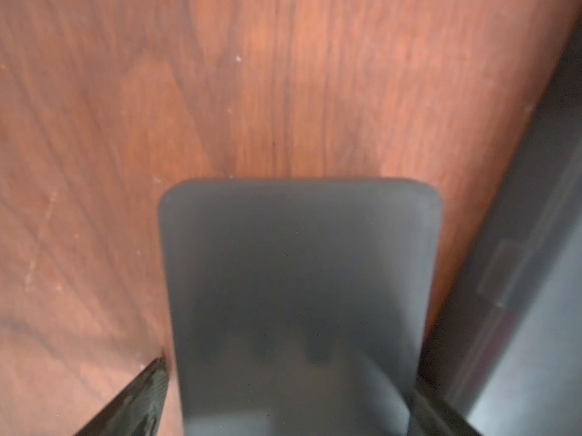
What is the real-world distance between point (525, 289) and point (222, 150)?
9.9 cm

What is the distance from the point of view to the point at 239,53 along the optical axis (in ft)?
0.239

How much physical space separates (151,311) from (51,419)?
0.219 ft

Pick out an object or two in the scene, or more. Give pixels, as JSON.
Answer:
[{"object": "black pencil case", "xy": [296, 264]}]

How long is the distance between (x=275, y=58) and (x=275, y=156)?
0.027 meters

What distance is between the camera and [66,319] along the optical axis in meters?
0.086

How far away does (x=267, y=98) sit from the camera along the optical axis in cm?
7.6

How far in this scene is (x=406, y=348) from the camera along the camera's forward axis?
0.071 metres

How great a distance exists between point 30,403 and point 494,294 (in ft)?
0.586

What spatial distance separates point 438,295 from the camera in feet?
0.322

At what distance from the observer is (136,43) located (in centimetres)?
7.0

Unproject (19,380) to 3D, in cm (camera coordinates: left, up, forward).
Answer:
(10.8, -6.1, 8.9)

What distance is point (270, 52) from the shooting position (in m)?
0.074

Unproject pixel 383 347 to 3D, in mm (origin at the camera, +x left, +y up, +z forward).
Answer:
(-26, -34, 70)

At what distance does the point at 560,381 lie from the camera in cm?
8.0
